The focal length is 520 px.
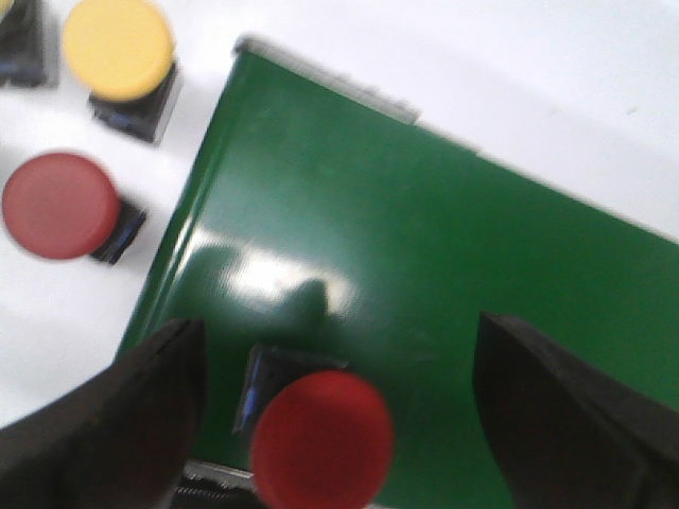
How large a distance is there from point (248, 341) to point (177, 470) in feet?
0.35

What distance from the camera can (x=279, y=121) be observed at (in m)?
0.21

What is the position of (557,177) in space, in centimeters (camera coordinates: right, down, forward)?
(13.2, -3.3, 31.9)

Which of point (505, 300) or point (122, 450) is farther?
point (505, 300)

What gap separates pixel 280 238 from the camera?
0.21m

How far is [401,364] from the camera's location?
219 millimetres

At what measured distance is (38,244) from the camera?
0.607 feet

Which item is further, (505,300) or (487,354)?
(505,300)

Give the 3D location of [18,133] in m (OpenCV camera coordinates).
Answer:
(-0.154, -0.047, 0.251)

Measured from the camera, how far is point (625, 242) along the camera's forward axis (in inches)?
9.65

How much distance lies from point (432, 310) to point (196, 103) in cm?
15.8

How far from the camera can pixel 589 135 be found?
0.33 meters

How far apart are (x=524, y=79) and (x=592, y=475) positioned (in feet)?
0.93

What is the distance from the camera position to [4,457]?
62mm

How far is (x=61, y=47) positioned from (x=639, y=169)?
33.9cm

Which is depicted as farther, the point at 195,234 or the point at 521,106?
the point at 521,106

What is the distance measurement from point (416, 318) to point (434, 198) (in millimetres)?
52

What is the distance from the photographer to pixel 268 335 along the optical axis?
0.678 feet

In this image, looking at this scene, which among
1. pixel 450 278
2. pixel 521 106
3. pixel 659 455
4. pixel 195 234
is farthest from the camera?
pixel 521 106

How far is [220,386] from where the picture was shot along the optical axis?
0.20 m

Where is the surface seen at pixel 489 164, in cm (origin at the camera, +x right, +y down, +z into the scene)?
(6.6, -2.9, 23.0)

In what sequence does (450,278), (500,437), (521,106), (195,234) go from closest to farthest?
(500,437), (195,234), (450,278), (521,106)
